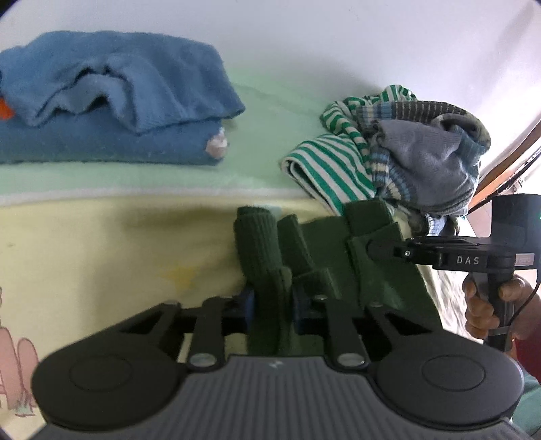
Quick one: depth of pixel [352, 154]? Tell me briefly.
Close to 280mm.
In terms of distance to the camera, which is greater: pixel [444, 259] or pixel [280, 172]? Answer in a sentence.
My answer is pixel [280, 172].
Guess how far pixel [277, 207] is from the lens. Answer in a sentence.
It's roughly 222mm from the lens.
